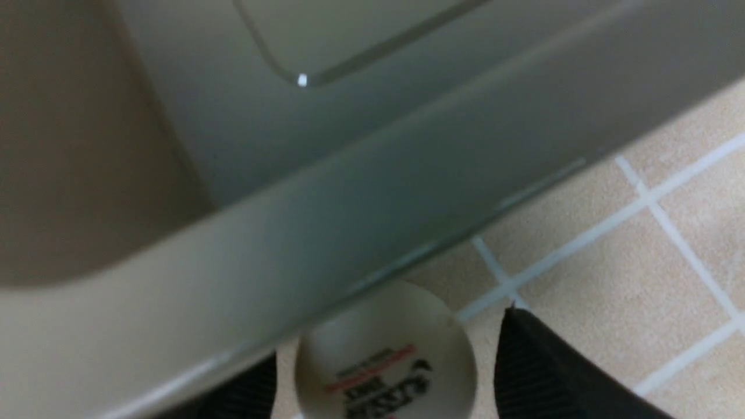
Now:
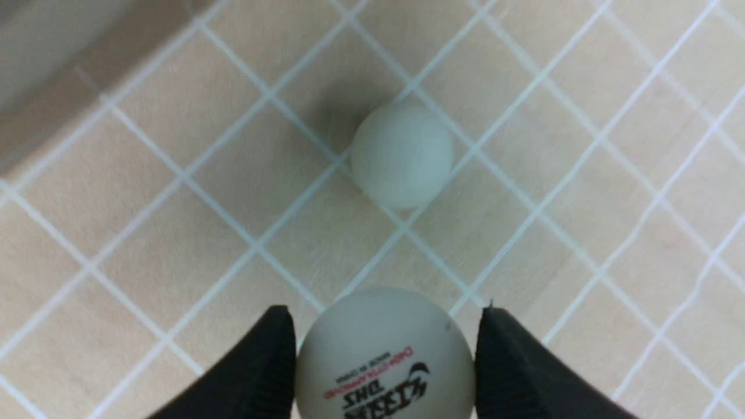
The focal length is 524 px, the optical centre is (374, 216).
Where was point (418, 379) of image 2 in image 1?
moved
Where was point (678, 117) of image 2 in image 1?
out of view
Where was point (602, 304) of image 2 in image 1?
out of view
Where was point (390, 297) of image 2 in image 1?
moved
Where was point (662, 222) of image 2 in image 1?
out of view
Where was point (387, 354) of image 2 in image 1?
moved
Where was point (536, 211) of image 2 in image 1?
out of view
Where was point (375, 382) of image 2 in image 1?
moved
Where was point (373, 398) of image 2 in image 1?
moved
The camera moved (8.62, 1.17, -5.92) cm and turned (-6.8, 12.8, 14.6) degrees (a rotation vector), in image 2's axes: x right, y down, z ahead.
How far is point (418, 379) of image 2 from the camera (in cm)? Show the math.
Match in image 1: it moved, so can't triangulate
Depth by eye ~ 9.7 cm
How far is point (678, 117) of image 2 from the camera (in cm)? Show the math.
Match in image 1: out of view, so can't triangulate
Depth by eye ~ 25.7 cm
